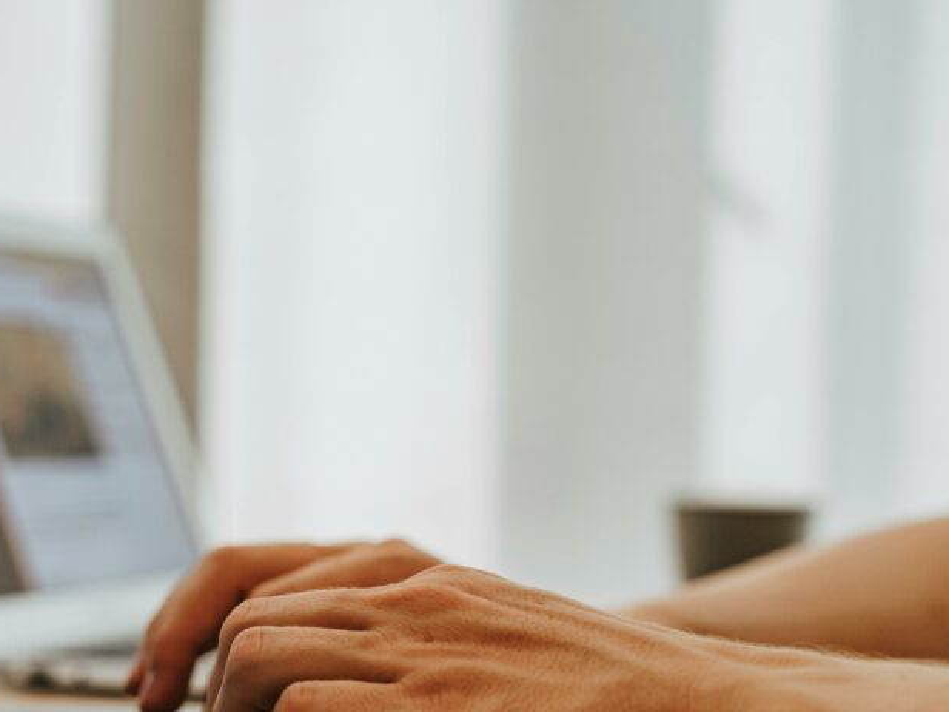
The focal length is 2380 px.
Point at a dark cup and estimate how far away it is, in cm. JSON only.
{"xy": [734, 532], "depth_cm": 122.0}
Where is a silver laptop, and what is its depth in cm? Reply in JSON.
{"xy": [11, 423], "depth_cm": 107.1}
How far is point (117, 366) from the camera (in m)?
1.180
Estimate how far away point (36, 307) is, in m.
1.127
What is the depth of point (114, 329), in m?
1.193
